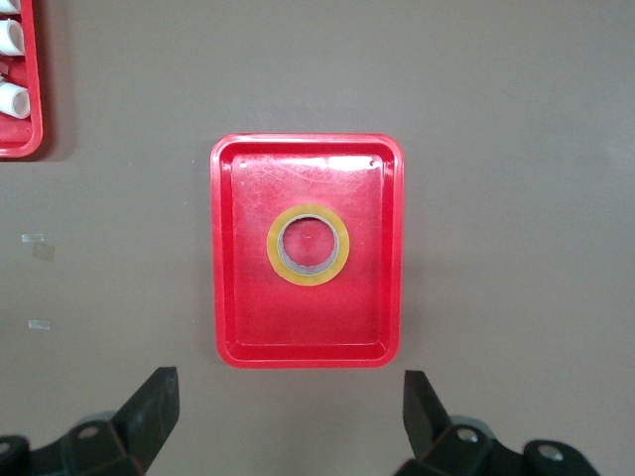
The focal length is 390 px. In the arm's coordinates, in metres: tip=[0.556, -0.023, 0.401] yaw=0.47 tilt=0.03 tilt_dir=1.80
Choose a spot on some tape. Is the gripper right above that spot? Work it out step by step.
Tape: at (296, 273)
Going straight down, the gripper lands at: (307, 257)
Error right in the image ≈ -0.015 m
Error up in the image ≈ -0.014 m
Image right, in the arm's axes = (cos(yaw), sin(yaw)) = (cos(0.47), sin(0.47)) = (0.892, 0.453)
Image up, in the arm's axes = (-sin(yaw), cos(yaw)) = (-0.453, 0.892)
Move = error right × image right + error up × image up = -0.015 × (0.892, 0.453) + (-0.014) × (-0.453, 0.892) = (-0.007, -0.019) m
Goal = tip + move = (0.556, -0.023) + (-0.007, -0.019) = (0.549, -0.042) m
Distance to move = √((-0.007)² + (-0.019)²) = 0.02025 m
Lined up (within 0.02 m)? 0.02025 ≥ 0.02, so no
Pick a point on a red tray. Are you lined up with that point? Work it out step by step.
Red tray: at (308, 292)
Going straight down, the gripper lands at: (307, 257)
Error right in the image ≈ 0.000 m
Error up in the image ≈ -0.051 m
Image right, in the arm's axes = (cos(yaw), sin(yaw)) = (cos(0.47), sin(0.47)) = (0.892, 0.453)
Image up, in the arm's axes = (-sin(yaw), cos(yaw)) = (-0.453, 0.892)
Move = error right × image right + error up × image up = 0.000 × (0.892, 0.453) + (-0.051) × (-0.453, 0.892) = (0.023, -0.045) m
Goal = tip + move = (0.556, -0.023) + (0.023, -0.045) = (0.579, -0.068) m
Distance to move = √(0.023² + (-0.045)²) = 0.051 m
Lined up (within 0.02 m)? 0.051 ≥ 0.02, so no
